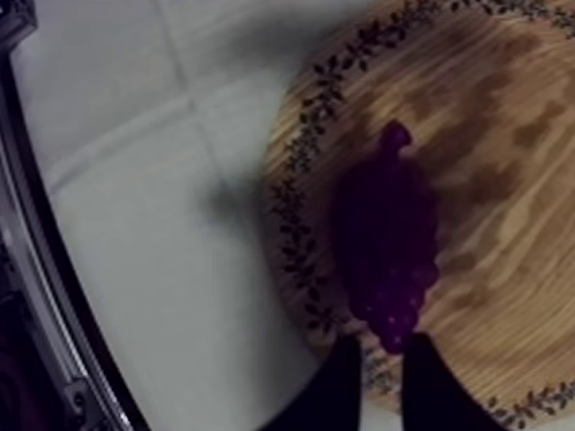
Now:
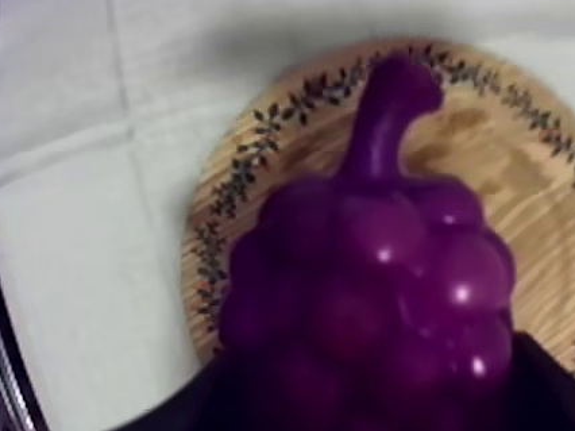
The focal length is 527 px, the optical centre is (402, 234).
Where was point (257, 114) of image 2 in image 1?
[317, 68]
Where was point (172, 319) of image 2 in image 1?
[259, 283]
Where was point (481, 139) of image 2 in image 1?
[538, 63]
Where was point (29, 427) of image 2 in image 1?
[124, 422]
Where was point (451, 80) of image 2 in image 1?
[500, 10]
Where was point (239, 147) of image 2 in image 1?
[304, 102]
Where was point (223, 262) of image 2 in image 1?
[305, 217]
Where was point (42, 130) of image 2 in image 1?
[102, 121]
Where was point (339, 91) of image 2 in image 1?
[394, 34]
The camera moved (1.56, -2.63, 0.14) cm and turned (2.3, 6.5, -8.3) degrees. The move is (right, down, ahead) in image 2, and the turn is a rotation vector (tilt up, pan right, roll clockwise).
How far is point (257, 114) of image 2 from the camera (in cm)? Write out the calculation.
Same point in image 1: (317, 68)
Lens distortion: too large to triangulate
Depth ≈ 30.8 cm
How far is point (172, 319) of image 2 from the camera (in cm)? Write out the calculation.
Same point in image 1: (259, 283)
Lens distortion: too large to triangulate
Depth ≈ 31.2 cm
